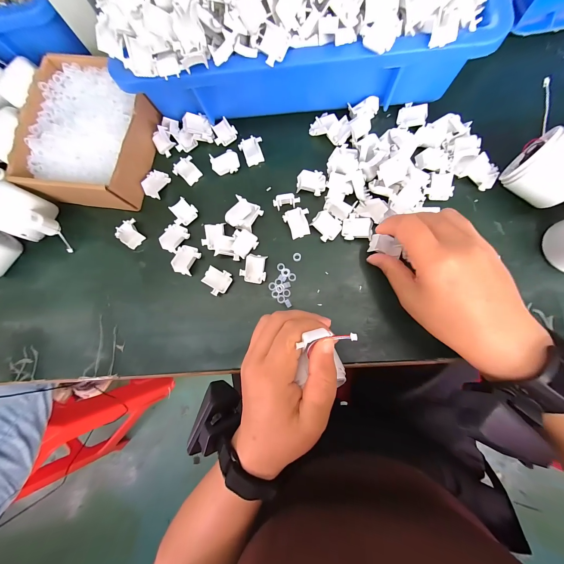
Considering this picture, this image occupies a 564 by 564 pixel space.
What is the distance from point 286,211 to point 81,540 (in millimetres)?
1608

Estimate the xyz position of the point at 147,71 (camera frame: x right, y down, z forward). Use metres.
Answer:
(-0.130, -0.203, 0.233)

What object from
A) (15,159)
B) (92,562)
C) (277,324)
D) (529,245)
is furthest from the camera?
(92,562)

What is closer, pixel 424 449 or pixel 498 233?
pixel 498 233

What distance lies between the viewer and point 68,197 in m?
0.298

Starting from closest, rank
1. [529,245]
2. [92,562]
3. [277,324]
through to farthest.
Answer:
[277,324]
[529,245]
[92,562]

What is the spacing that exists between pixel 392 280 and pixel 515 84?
0.294 m

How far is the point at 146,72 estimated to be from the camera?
0.233 meters

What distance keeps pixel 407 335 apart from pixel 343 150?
222mm

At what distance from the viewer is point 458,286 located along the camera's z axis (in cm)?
17.5

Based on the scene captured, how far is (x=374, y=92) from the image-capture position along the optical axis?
0.271 metres

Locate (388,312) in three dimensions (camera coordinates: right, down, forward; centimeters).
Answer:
(11.4, 3.2, 25.9)

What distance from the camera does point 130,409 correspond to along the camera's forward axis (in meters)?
0.817

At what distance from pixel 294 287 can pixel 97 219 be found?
27.3 cm

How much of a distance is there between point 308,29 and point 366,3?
5.0 centimetres

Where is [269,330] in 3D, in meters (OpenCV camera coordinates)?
(-0.010, 0.040, 0.200)

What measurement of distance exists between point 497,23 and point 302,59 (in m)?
0.166

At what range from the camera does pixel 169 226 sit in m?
0.292

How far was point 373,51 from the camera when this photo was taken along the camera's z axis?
0.212 meters

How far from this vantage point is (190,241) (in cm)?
29.1

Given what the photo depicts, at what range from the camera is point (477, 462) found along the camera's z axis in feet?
1.213

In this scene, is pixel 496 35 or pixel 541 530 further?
pixel 541 530

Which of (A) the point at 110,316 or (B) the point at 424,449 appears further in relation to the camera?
(B) the point at 424,449
